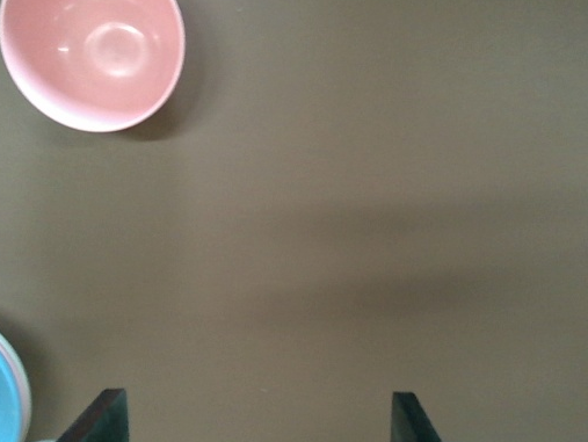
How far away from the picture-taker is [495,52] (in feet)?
1.351

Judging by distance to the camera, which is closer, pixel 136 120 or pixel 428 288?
pixel 136 120

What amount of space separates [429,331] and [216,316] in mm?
214

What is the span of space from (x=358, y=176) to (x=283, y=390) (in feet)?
0.745

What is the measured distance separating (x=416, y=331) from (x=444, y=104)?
0.221 meters

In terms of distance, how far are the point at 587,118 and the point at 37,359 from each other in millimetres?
578

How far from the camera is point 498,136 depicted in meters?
0.422

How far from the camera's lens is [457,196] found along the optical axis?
16.88 inches

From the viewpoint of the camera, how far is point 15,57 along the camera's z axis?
13.65 inches

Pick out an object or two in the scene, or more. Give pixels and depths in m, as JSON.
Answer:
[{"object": "pink plate", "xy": [19, 368], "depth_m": 0.407}]

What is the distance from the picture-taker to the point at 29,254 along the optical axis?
0.416 metres

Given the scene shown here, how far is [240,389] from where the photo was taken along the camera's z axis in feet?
1.468

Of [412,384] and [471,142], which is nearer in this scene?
[471,142]

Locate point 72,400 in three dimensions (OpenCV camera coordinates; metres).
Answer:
(-0.222, 0.180, 0.439)

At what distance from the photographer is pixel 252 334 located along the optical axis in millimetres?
440

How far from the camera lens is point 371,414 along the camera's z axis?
0.460 m

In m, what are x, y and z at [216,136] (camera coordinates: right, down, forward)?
(-0.070, -0.076, 0.410)

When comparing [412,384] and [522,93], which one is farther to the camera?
[412,384]
